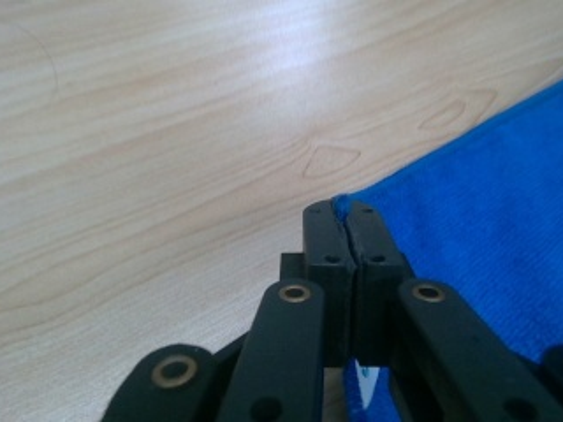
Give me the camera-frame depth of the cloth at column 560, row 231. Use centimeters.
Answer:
roughly 16 centimeters
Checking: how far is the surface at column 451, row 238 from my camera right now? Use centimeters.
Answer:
roughly 16 centimeters
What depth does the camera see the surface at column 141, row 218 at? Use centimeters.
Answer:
roughly 15 centimeters
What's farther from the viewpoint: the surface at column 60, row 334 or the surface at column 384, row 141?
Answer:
the surface at column 384, row 141
